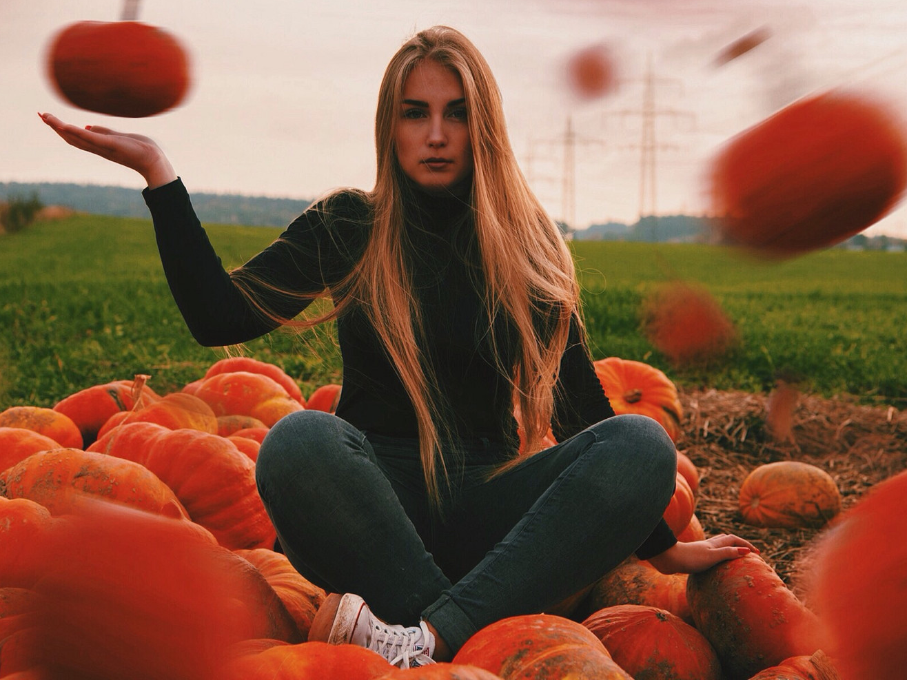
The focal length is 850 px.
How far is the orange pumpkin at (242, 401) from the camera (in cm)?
279.5
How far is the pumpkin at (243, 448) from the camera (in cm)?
227.1
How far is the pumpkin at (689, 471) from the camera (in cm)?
246.1
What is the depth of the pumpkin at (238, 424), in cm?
258.8
